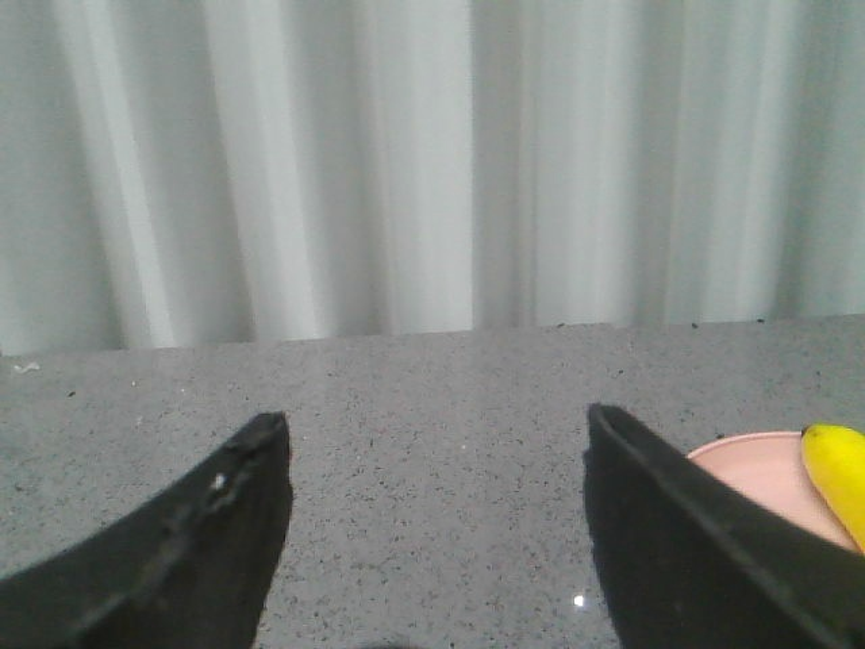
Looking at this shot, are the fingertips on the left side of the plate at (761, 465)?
Yes.
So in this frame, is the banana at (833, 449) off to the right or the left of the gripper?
Right.
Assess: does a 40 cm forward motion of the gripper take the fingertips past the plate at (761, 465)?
Yes.
